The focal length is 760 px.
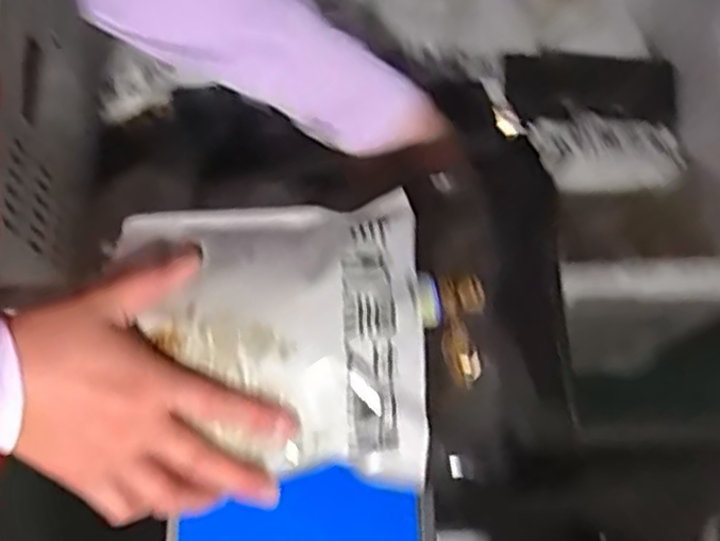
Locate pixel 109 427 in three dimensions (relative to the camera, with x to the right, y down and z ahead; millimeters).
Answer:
(-125, 78, 378)

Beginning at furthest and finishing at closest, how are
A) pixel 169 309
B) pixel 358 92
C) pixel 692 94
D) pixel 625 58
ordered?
pixel 625 58, pixel 692 94, pixel 358 92, pixel 169 309

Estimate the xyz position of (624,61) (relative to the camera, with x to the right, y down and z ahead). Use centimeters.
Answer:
(27.9, -22.0, 79.8)

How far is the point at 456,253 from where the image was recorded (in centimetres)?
42.3

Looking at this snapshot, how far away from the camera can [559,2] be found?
2.551 feet

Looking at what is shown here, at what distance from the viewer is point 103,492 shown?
0.393 metres

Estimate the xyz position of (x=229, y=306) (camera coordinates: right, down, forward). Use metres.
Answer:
(-0.069, 0.019, 0.402)

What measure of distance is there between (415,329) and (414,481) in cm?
8.5

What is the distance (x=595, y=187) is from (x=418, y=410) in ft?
1.075

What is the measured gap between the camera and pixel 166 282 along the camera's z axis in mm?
396

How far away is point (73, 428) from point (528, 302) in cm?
24.5

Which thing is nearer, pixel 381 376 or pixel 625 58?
pixel 381 376

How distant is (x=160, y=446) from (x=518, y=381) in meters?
0.192

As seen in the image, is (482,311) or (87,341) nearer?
(87,341)

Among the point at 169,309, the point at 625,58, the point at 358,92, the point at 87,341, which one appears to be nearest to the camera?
the point at 87,341

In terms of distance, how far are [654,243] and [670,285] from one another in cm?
12.9

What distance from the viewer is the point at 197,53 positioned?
0.464 meters

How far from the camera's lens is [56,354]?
0.363 metres

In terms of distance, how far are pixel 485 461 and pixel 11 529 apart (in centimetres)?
94.9

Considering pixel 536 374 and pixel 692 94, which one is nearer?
pixel 536 374

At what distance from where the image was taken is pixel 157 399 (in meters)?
0.380

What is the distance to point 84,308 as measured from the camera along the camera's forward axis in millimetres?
379

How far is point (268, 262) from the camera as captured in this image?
1.353ft
